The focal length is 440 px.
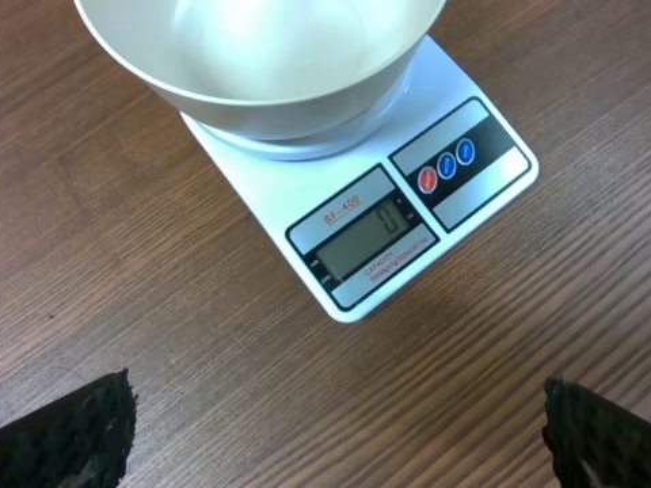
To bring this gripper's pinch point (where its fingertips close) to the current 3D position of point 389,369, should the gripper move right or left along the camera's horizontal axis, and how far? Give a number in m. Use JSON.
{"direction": "right", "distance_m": 0.032}

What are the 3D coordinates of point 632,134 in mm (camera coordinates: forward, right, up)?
(273, 200, 71)

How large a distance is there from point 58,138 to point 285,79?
0.505ft

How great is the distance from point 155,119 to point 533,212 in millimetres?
245

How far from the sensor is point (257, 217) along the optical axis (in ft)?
0.807

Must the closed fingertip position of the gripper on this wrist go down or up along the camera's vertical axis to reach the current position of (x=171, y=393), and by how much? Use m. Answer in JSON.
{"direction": "down", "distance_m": 0.048}

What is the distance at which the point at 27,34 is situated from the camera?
1.007 feet

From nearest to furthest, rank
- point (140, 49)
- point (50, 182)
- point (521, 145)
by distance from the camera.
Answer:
1. point (140, 49)
2. point (521, 145)
3. point (50, 182)

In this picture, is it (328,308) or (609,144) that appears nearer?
(328,308)

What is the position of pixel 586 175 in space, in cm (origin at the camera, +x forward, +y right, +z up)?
(26.7, 16.5, 4.3)

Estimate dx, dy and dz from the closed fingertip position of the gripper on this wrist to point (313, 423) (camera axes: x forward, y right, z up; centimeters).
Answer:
(14.4, -1.0, -6.3)

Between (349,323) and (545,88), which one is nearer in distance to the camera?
(349,323)

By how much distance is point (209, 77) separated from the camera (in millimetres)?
245

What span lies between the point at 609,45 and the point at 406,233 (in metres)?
0.204

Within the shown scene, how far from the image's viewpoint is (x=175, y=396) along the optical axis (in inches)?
9.63

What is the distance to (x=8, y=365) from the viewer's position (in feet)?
0.828

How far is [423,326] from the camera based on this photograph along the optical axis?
9.79 inches

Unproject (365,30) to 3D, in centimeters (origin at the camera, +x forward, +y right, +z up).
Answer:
(25.0, 2.3, 12.2)

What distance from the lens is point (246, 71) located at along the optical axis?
0.248 metres

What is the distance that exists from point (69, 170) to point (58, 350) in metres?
0.110

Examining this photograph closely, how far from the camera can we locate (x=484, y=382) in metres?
0.240

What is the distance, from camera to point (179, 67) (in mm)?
237

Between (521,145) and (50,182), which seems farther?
(50,182)

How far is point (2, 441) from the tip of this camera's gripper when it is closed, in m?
0.059

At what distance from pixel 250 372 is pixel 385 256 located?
0.099 metres

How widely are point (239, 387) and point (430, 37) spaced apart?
0.836 feet

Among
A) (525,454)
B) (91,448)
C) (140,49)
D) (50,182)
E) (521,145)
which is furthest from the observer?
(50,182)
